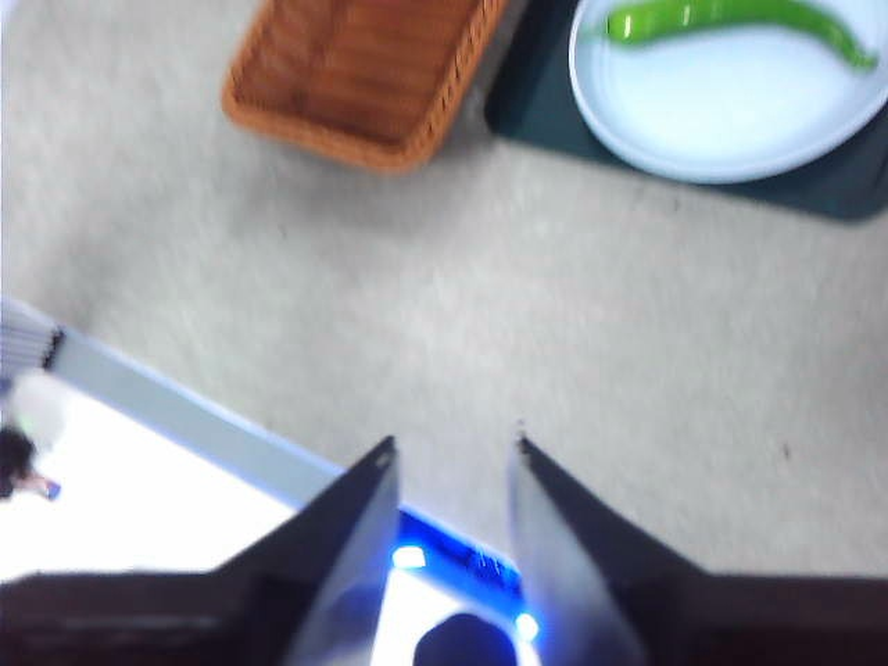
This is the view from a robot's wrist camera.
The distance between the lens and the plate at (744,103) is 394 mm.
For the fingers to line up with the pepper, the hand should shift 125 mm to the right.
To grasp the dark tray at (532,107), the jaws have to slide right.
The plate is positioned to the gripper's right.
As shown by the wrist cam, the gripper reaches the pepper in aim by moving up.
